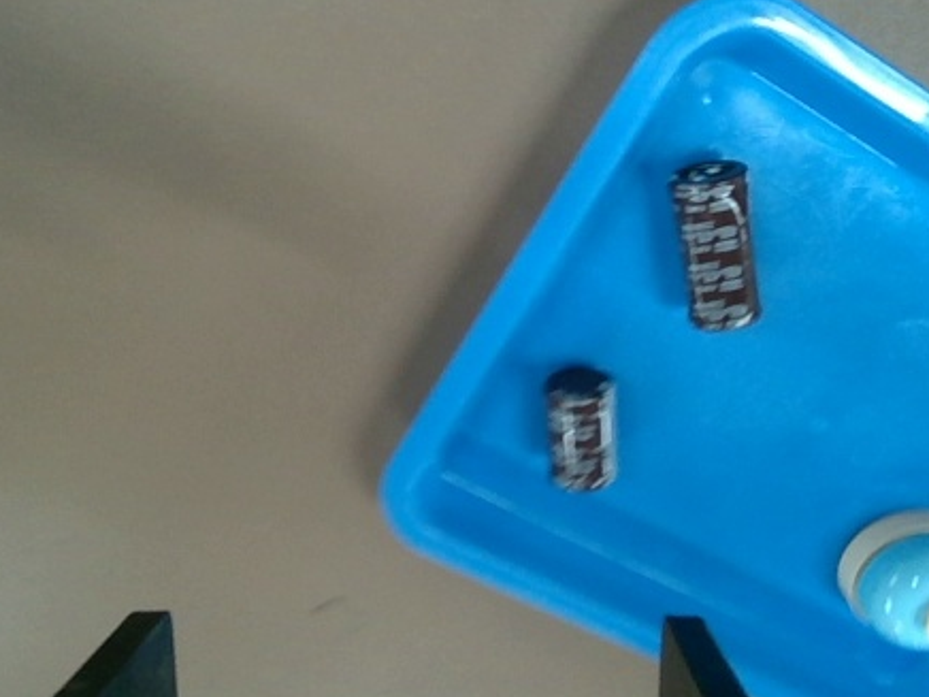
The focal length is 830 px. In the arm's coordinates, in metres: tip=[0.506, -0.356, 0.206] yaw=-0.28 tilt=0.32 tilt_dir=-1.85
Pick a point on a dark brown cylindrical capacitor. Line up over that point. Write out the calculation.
Dark brown cylindrical capacitor: at (706, 190)
Going straight down, the gripper lands at: (442, 305)
Offset right in the picture: about 0.099 m
Offset up in the picture: about 0.053 m
Picture right, in the arm's axes = (cos(yaw), sin(yaw)) = (cos(-0.28), sin(-0.28)) = (0.961, -0.276)
Picture up, in the arm's axes = (-sin(yaw), cos(yaw)) = (0.276, 0.961)
Move = offset right * picture right + offset up * picture up = 0.099 * (0.961, -0.276) + 0.053 * (0.276, 0.961) = (0.110, 0.024) m
Target = tip + move = (0.506, -0.356) + (0.110, 0.024) = (0.616, -0.332) m
Distance to move = sqrt(0.110^2 + 0.024^2) = 0.113 m
Already lined up (within 0.02 m)? 0.113 >= 0.02, so no
